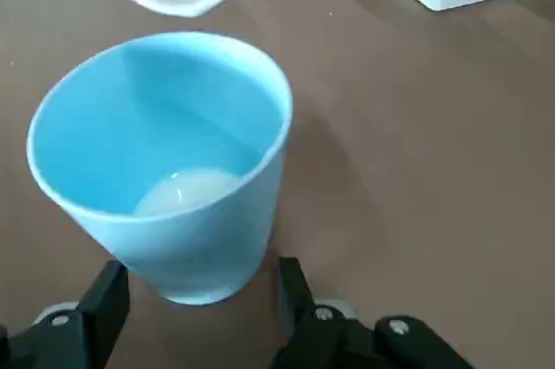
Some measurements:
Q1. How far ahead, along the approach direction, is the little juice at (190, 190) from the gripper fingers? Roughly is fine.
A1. Approximately 0.02 metres.

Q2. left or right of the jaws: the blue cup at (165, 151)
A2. Left.

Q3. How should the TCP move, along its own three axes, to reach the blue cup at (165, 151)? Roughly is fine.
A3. Left by 0.02 metres / up by 0.05 metres / forward by 0.01 metres.

